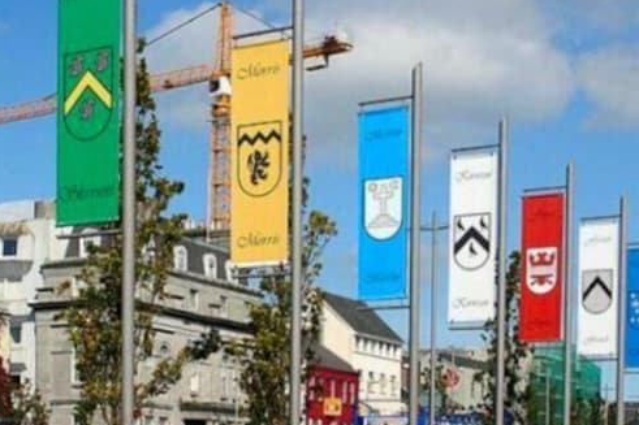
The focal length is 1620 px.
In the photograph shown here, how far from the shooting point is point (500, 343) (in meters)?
30.3

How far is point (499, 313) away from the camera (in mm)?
31972

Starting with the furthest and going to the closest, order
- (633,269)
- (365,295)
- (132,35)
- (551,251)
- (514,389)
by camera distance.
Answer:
(514,389) > (633,269) > (551,251) > (365,295) > (132,35)

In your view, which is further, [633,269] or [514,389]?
[514,389]

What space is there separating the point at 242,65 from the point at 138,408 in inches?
665

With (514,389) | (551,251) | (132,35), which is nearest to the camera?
(132,35)

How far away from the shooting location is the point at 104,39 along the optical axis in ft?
69.2

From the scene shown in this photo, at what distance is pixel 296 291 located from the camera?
24077 millimetres

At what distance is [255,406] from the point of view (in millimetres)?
46411

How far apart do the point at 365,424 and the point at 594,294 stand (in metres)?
26.6

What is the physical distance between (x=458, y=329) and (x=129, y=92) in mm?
9946

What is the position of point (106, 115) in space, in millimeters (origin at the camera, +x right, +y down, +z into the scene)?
(-2760, -1263, 20925)

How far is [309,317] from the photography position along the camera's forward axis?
4647 cm

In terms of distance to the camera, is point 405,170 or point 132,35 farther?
point 405,170

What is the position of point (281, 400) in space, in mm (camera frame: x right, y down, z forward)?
(-1075, 5382, 46154)

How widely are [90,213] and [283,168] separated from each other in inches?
144

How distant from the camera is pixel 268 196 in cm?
2354

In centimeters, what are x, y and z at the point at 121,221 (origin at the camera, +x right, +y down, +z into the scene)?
(-274, 13, 2242)

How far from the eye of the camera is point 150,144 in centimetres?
3419

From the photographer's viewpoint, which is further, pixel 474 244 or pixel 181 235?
pixel 181 235

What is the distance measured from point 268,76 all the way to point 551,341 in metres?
10.3

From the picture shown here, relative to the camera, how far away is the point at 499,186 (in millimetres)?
29159

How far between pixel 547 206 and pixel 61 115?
13.6m
